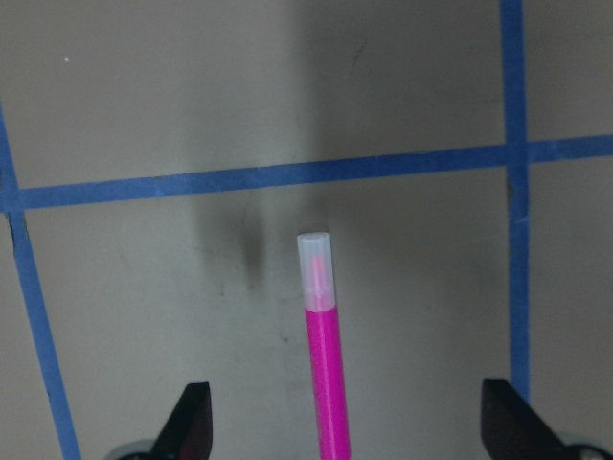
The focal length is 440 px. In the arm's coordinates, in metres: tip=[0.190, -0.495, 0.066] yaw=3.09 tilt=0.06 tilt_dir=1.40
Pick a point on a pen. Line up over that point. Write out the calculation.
Pen: pixel (325, 383)
Spot straight below the gripper: (336, 328)
Gap right in the image: about -0.007 m
Gap up in the image: about -0.028 m
Image right, in the arm's axes = (cos(yaw), sin(yaw)) = (cos(3.09), sin(3.09)) = (-0.999, 0.052)
Image up, in the arm's axes = (-sin(yaw), cos(yaw)) = (-0.052, -0.999)
Move = gap right * image right + gap up * image up = -0.007 * (-0.999, 0.052) + (-0.028) * (-0.052, -0.999) = (0.008, 0.028) m
Goal = tip + move = (0.190, -0.495) + (0.008, 0.028) = (0.198, -0.467) m
Length of the move = sqrt(0.008^2 + 0.028^2) = 0.029 m
Already lined up (within 0.02 m)? 0.029 >= 0.02, so no
